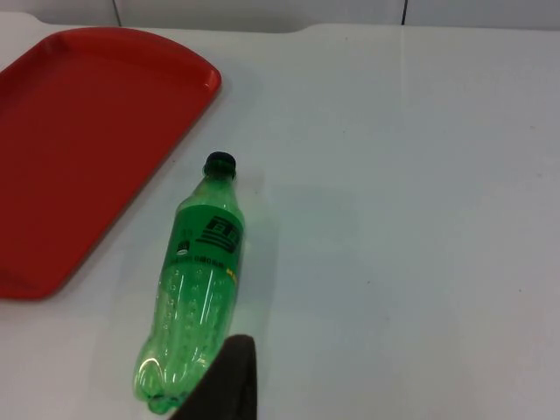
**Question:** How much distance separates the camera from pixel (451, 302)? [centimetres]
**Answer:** ~44.6 centimetres

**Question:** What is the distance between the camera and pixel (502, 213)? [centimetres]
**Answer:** ~50.7 centimetres

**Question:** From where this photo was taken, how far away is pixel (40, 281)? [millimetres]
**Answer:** ~468 millimetres

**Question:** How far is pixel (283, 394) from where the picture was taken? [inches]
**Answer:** ~15.7 inches

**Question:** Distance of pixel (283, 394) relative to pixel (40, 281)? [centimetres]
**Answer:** ~23.4 centimetres

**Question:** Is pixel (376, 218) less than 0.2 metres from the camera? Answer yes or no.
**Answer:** no

